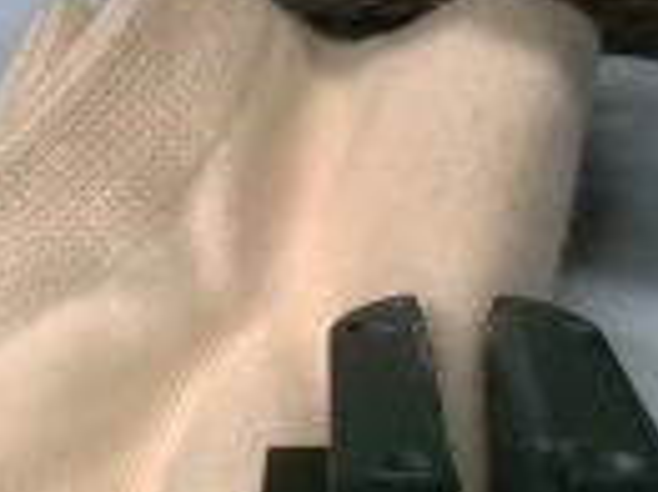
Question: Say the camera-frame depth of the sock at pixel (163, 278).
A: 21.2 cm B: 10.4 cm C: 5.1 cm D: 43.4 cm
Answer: B

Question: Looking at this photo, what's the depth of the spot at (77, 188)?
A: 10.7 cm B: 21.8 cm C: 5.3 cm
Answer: A

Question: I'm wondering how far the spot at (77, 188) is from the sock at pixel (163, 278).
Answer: 1.3 cm

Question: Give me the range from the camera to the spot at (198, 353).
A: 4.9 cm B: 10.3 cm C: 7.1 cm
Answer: B

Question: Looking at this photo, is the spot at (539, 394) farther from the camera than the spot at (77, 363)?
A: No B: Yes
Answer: A

